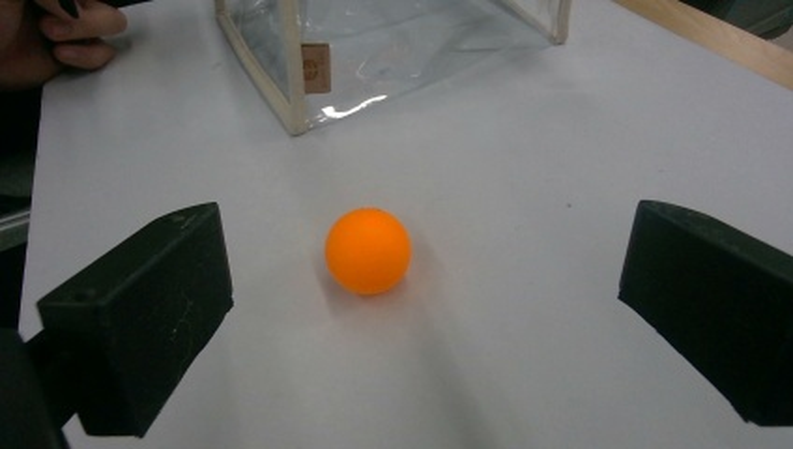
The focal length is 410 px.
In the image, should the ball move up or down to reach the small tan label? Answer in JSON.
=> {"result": "up"}
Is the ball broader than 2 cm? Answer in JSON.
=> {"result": true}
